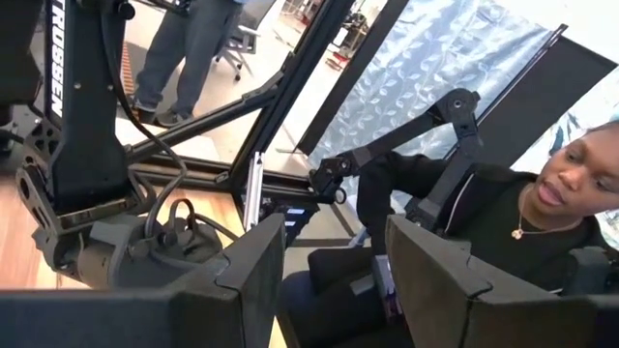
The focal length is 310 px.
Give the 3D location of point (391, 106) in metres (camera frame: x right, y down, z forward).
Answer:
(0.538, -0.473, 2.118)

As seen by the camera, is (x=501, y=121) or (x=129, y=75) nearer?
(x=501, y=121)

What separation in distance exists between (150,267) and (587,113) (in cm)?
198.9

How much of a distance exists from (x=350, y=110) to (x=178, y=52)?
120.9cm

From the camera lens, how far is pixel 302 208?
741 millimetres

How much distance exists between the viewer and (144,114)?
210.0 centimetres

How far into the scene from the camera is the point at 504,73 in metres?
1.735

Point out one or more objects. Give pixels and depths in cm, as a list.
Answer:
- person [542,222]: 63.6 cm

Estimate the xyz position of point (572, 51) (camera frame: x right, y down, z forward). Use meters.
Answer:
(1.304, -0.626, 1.552)

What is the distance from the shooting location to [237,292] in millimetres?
59

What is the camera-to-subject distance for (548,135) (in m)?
1.618

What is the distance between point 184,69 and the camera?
199.4 centimetres

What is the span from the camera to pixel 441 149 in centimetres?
194.9

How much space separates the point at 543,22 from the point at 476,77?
0.391m

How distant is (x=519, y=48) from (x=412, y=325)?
6.817 feet

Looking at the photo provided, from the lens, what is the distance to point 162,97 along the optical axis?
7.099ft

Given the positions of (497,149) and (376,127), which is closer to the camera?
(497,149)

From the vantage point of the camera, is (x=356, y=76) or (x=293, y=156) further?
(x=293, y=156)
